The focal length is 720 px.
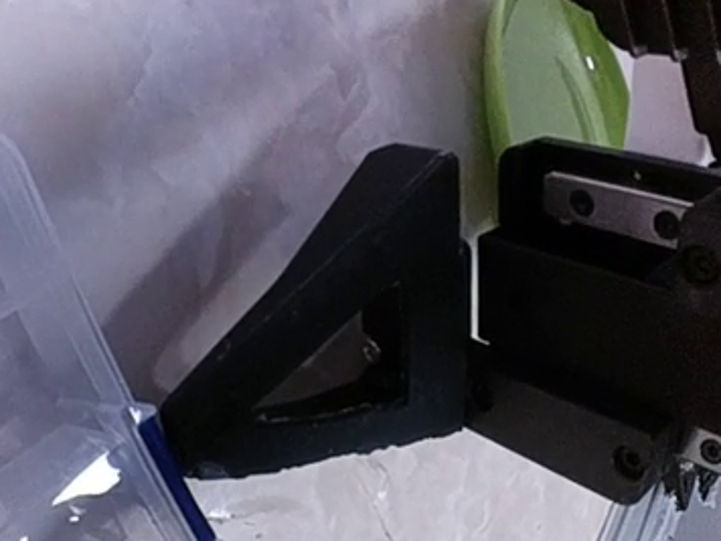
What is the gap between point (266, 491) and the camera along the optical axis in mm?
147

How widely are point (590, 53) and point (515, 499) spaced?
191 millimetres

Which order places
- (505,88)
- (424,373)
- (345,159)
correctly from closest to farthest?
1. (424,373)
2. (345,159)
3. (505,88)

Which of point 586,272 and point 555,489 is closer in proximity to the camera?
point 586,272

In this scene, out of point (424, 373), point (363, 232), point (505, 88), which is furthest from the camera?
point (505, 88)

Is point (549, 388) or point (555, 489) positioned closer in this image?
point (549, 388)

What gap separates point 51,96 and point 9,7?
1.8cm

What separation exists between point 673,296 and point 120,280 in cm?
10.1

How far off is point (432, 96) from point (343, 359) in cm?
10.2

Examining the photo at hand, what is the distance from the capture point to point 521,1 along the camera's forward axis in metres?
0.252

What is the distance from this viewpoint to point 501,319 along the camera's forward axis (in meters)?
0.160

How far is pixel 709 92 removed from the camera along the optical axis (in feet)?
0.354

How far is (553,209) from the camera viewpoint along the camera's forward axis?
0.150 m

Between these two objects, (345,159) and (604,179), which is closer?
(604,179)

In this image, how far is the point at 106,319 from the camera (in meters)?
0.121

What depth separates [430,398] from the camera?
156 mm

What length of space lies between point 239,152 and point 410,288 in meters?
0.047

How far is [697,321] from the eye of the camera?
0.120m

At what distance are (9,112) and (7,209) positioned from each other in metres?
0.017

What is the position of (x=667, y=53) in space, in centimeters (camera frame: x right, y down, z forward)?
(4.8, -3.3, 10.2)

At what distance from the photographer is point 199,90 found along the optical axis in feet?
0.470

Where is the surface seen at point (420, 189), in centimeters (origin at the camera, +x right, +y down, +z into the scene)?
(1.1, -1.5, 13.6)

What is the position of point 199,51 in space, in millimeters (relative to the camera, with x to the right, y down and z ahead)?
(-33, -47, 145)
